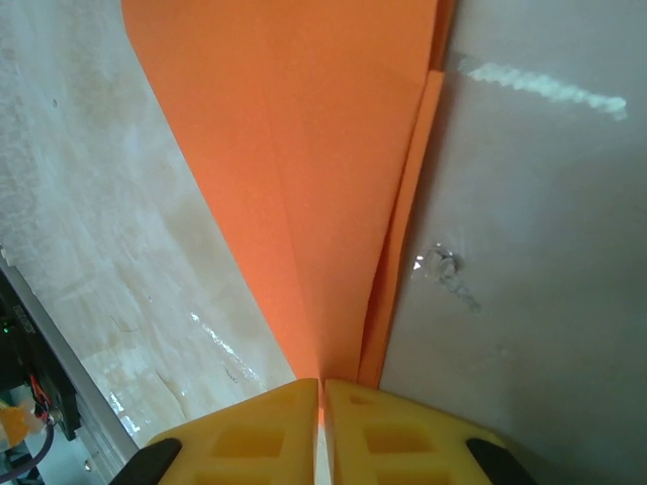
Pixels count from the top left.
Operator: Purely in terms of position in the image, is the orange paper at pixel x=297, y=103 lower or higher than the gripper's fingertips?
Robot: higher
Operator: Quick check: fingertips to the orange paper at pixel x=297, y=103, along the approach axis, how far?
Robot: 8 mm
